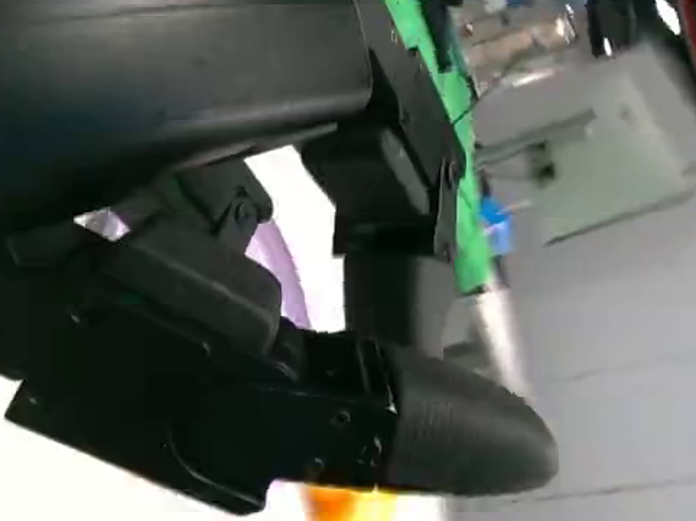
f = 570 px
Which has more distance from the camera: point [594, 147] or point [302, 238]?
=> point [594, 147]
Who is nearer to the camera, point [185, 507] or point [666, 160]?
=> point [185, 507]
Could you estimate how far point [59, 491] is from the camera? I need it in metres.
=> about 0.228m
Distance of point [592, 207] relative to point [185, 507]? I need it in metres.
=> about 1.085m
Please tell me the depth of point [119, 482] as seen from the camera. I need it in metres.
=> about 0.256m
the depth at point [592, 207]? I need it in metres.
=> about 1.164m
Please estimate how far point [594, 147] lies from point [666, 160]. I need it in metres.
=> about 0.161m
